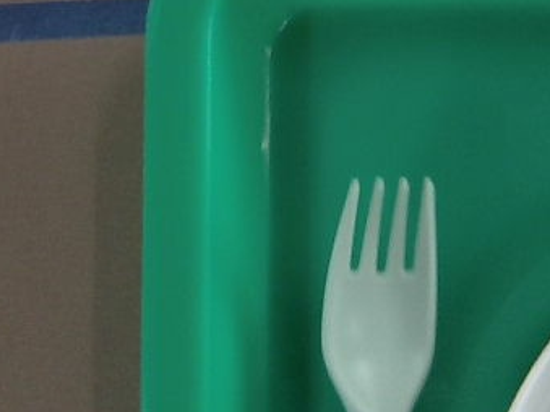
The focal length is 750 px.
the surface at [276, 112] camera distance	18.8 cm
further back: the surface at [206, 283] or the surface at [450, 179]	the surface at [450, 179]
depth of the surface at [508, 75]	18.5 cm
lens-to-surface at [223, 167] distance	16.6 cm
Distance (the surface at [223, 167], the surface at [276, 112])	2.9 cm
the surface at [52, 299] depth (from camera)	20.1 cm
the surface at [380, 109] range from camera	18.7 cm
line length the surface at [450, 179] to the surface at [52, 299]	10.7 cm
